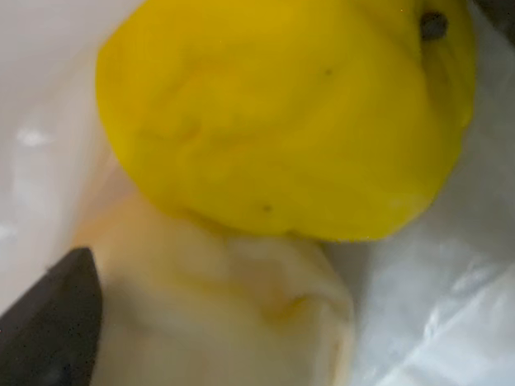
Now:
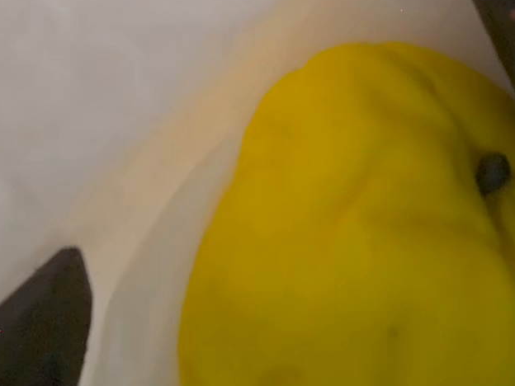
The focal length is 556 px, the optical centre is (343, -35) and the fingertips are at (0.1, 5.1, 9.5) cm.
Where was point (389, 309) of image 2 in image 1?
[328, 56]
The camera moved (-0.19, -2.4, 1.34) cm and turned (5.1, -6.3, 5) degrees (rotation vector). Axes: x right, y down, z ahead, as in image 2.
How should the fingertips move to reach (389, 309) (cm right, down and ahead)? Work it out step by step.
In image 1: (328, 56)
Lens distortion: small
Corrected for the turn = (328, 56) rotated by (-5.1, 6.3, -5) degrees = (400, 106)
Parallax in y = 106 - 309 = -203 px
Pixels from centre = 106 - (-35) = 141 px
Depth = (focal length * move down - pixels from centre * move ahead) / parallax = (556 * (-2.4) - 141 * 1.34) / (-203) = (-1334.4 - 188.94) / (-203) = -1523.34 / (-203) = 7.5 cm
Right of the camera ~ 0.6 cm
Down from the camera ~ 4.3 cm
Offset = (right, down, depth) - fingertips = (0.6, 4.3, 7.5) - (0.1, 5.1, 9.5) = (0.5, -0.8, -2.0) cm
If I closed now, would that point be between the fingertips? maybe
